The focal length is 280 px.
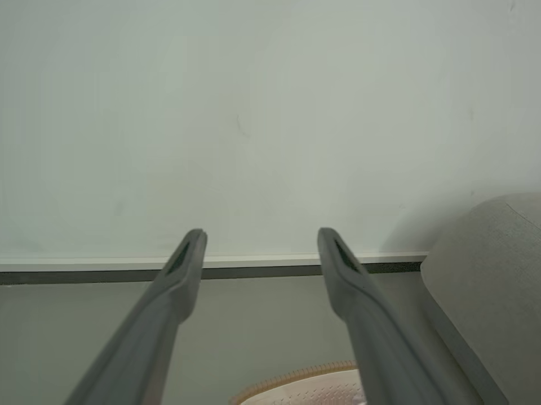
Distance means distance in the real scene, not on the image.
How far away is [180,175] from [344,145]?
300 mm

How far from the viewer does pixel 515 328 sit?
41.1 centimetres

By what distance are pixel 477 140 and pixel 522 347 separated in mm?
383

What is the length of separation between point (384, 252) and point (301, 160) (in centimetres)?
37.4

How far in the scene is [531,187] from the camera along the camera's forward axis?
26.72 inches

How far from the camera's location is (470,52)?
46.1 cm

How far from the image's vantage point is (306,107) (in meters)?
0.457

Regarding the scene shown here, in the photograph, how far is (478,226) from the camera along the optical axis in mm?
500

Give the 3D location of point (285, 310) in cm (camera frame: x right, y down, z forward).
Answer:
(3.5, 23.9, 59.9)

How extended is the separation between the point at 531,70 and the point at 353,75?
349 millimetres

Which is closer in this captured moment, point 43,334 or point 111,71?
point 111,71

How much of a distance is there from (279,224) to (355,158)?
0.200m

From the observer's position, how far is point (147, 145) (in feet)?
1.426

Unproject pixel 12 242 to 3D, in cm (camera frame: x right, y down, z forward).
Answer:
(-48.9, 7.5, 47.6)

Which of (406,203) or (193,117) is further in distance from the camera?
(406,203)

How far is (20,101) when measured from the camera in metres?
0.360

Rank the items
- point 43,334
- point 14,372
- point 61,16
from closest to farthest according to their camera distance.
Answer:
point 61,16
point 14,372
point 43,334

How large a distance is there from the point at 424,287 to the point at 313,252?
0.835 feet

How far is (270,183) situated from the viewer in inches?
20.63

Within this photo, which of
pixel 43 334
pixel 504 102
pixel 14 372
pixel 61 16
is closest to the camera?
pixel 61 16

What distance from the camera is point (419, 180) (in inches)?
23.46

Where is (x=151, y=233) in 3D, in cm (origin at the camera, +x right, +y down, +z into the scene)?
(-23.7, 6.1, 53.2)

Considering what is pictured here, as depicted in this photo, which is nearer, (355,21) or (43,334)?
(355,21)
